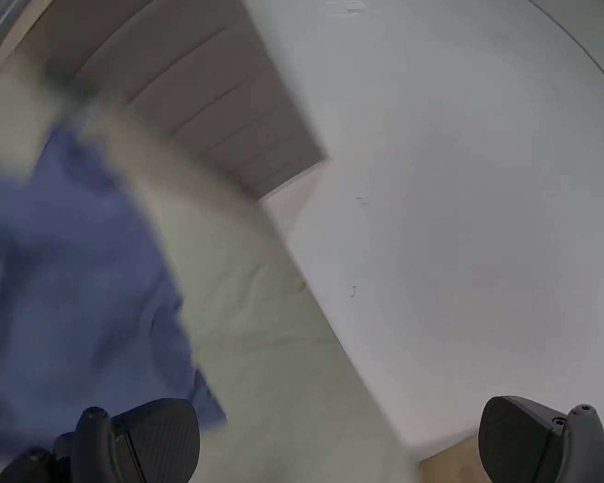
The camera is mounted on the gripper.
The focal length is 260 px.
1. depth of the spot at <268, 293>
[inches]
Maybe 28.4 inches.
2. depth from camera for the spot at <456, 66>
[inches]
43.2 inches, roughly.
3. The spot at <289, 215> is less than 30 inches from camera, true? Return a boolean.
false
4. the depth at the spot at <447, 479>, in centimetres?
That's 65.1 centimetres.
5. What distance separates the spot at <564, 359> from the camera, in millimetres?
Roughly 729 millimetres.
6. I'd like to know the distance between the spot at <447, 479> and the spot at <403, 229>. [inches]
They're about 44.1 inches apart.
